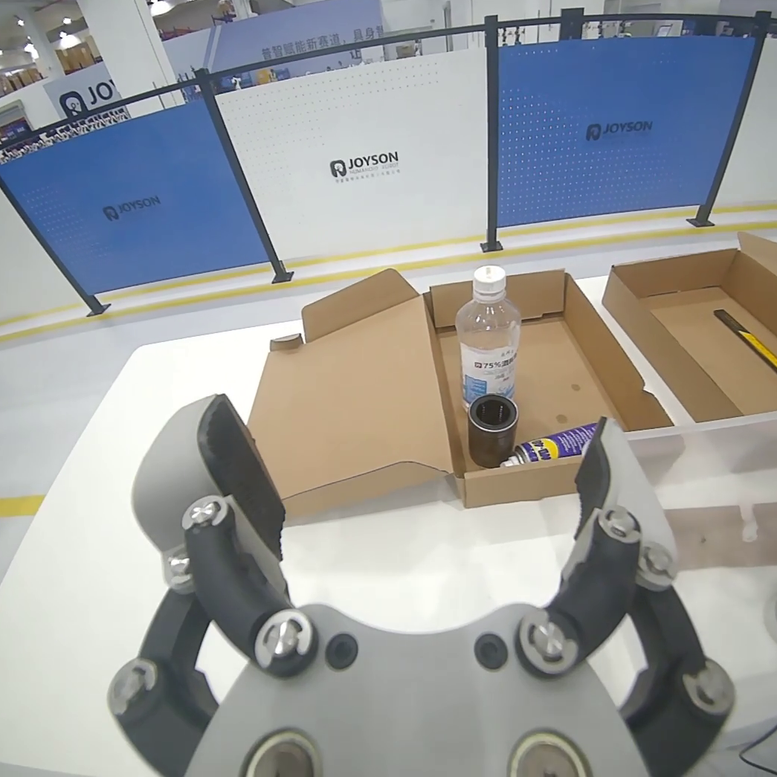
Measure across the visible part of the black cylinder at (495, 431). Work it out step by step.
Physical span ≈ 4.8 cm
Endpoints: (467, 432), (516, 431)
Span in pixels = √((516 - 467)² + (432 - 431)²) = 49 px
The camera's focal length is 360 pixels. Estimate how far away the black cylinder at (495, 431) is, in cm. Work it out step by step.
Distance = focal length · physical span / span in pixels = 360 · 4.8 / 49 = 35.3 cm
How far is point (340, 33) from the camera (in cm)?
194.5
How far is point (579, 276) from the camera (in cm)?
200.4
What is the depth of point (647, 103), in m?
1.849
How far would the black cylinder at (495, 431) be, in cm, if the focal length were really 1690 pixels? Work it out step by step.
Distance = focal length · physical span / span in pixels = 1690 · 4.8 / 49 = 165.6 cm
